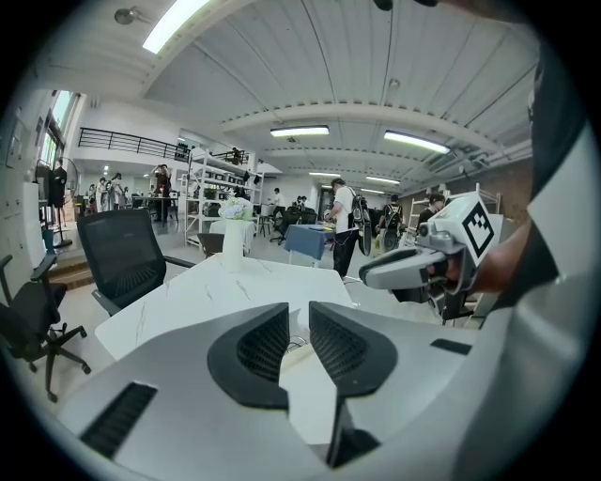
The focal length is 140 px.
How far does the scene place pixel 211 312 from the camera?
348 mm

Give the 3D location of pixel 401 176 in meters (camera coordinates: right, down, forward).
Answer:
(3.691, -2.146, 4.190)

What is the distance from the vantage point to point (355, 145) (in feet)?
10.553

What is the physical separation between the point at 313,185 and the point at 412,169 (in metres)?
3.376

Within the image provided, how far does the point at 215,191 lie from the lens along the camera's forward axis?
9.404 feet

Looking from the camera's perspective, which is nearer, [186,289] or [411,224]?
[186,289]

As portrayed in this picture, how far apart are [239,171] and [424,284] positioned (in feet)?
12.950

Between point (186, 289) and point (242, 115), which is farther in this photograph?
point (242, 115)

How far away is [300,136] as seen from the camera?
3187 millimetres

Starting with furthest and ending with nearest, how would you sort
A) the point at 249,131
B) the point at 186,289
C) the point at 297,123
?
the point at 249,131
the point at 297,123
the point at 186,289

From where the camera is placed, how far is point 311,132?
2.320 m

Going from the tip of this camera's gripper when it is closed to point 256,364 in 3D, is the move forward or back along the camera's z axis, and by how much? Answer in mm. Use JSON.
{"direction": "back", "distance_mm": 44}

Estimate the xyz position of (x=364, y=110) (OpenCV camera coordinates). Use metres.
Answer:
(1.073, -2.032, 1.708)

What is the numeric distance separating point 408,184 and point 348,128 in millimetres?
3438

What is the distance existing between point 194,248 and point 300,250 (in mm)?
2342

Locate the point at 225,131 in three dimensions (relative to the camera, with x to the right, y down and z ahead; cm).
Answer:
(-167.0, -242.3, 260.8)

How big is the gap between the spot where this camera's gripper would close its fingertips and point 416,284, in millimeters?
130

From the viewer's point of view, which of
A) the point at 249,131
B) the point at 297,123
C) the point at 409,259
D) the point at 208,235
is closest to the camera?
the point at 409,259

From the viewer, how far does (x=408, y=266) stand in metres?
0.137

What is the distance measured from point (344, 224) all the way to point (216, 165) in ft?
10.153

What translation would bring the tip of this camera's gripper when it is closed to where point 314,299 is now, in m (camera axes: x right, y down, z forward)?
(0.050, 0.182, 0.386)

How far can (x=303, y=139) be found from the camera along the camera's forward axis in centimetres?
334.4

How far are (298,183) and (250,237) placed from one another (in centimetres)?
281.8

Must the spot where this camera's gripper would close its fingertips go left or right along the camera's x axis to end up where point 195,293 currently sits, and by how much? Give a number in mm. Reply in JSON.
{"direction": "left", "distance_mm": 360}

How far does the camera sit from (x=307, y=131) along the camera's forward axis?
230.4 cm

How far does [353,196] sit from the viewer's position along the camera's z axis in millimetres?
1773

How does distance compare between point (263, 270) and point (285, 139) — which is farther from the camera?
point (285, 139)
